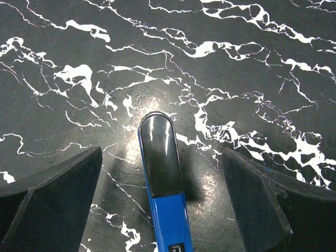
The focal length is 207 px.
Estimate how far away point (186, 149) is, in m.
0.211
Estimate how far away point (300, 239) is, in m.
0.066
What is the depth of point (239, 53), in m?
0.228
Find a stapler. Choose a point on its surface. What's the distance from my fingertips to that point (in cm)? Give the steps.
Where the fingertips would meet: pixel (161, 152), depth ≈ 14.9 cm
Stapler: pixel (161, 157), depth ≈ 15.1 cm
Ahead = object depth − fingertip depth = 15.1 − 14.9 = 0.2 cm
Right of the fingertips ≈ 0.0 cm
Down from the fingertips ≈ 0.4 cm
Distance = √(ahead² + right² + down²) = √(0.2² + 0.0² + 0.4²) = 0.4 cm
